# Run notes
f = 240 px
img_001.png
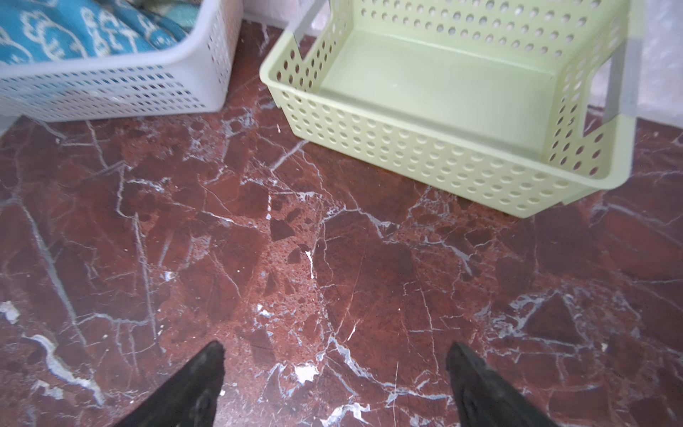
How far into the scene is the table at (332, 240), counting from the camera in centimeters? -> 25
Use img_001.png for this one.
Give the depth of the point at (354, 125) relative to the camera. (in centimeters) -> 22
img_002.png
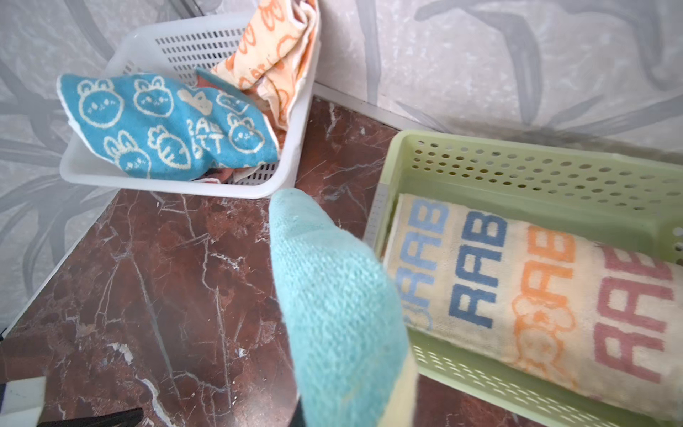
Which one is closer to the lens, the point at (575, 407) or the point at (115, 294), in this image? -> point at (575, 407)
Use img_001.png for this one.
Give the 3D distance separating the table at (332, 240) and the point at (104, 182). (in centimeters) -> 31
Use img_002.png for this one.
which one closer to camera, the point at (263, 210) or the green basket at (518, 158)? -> green basket at (518, 158)
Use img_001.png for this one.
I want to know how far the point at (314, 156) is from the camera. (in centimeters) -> 29
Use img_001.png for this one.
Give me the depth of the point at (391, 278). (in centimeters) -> 24
